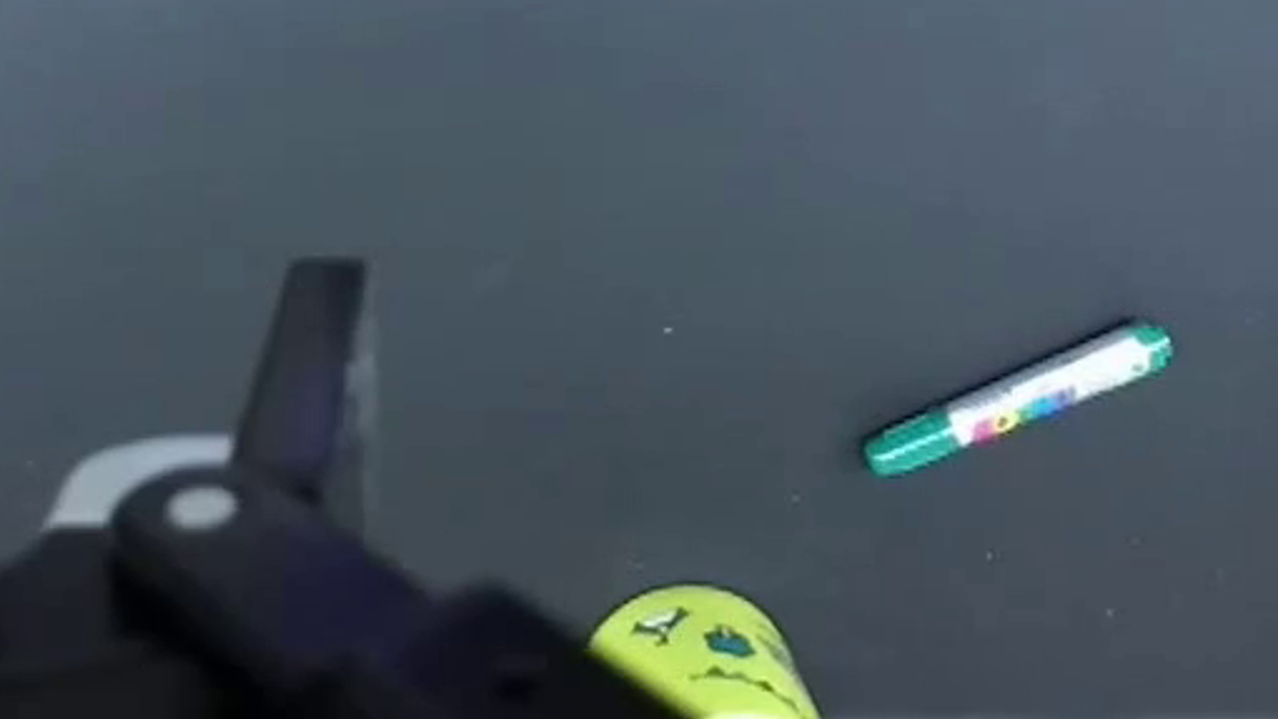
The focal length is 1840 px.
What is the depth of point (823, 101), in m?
0.666
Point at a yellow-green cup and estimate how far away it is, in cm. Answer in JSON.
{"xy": [695, 642], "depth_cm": 66.2}
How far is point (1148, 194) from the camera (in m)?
0.685
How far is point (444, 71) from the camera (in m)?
0.652
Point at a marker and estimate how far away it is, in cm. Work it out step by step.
Position in the image: (1108, 362)
Opposite edges: (866, 463), (1169, 336)
Size in pixels = √((1169 - 866)² + (463 - 336)²) = 329 px
Real size ≈ 12.2 cm
Distance = focal length · real size / size in pixels = 1840 · 12.2 / 329 = 68.2 cm
